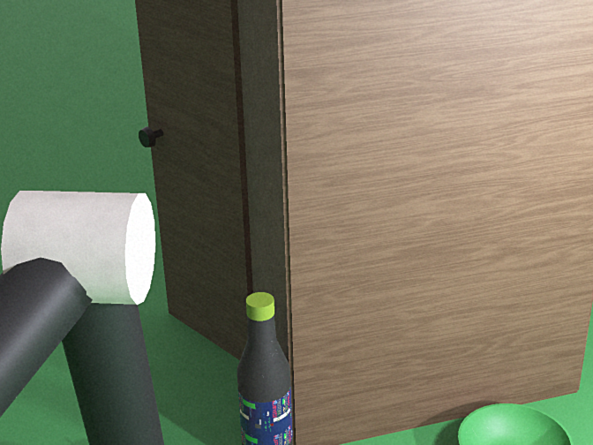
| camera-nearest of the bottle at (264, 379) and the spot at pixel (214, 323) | The bottle at (264, 379). |
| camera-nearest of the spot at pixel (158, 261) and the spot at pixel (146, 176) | The spot at pixel (158, 261). |
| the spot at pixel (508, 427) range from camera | 113cm. |
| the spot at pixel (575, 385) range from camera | 120cm. |
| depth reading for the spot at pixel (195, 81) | 113cm. |
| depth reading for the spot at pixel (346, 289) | 103cm. |
